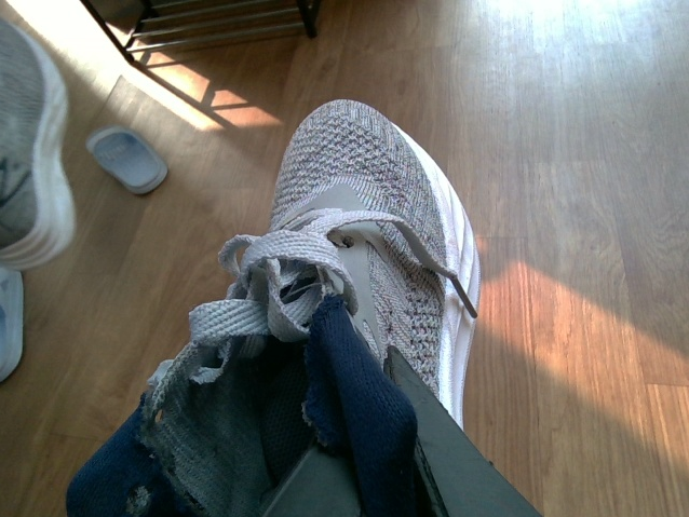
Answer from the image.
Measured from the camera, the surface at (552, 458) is 46cm away.
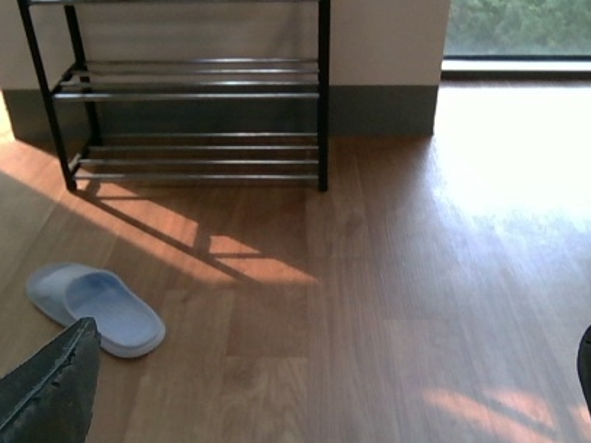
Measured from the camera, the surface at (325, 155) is 113cm away.
